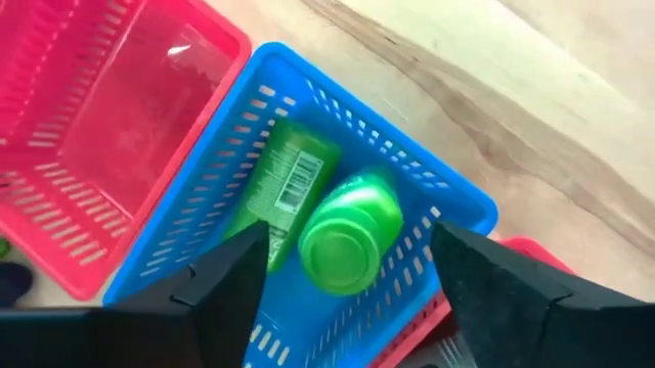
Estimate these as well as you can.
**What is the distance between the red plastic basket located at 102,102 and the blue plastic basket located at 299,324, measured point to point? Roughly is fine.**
0.19 m

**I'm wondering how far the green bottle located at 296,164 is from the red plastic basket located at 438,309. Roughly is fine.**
0.09 m

